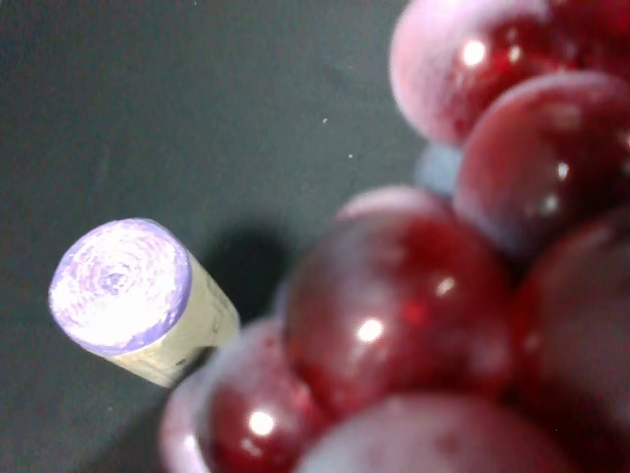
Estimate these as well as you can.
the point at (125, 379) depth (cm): 36.2
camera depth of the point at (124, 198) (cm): 41.2
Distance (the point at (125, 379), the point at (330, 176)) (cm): 18.1
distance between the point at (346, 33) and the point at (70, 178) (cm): 22.8
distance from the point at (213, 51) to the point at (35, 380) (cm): 26.6
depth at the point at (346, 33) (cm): 45.3
